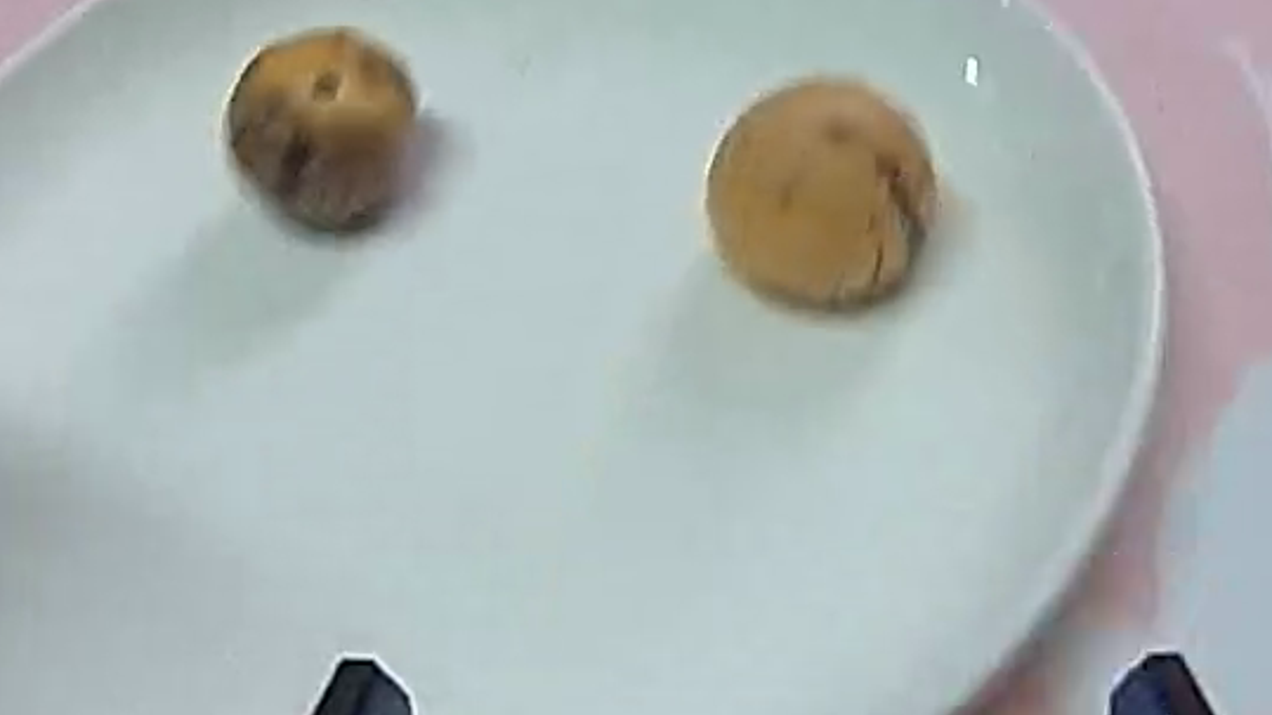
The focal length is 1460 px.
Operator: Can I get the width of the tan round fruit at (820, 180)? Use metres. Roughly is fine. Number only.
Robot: 0.04
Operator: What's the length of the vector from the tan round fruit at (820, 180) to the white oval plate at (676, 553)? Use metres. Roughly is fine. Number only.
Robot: 0.07
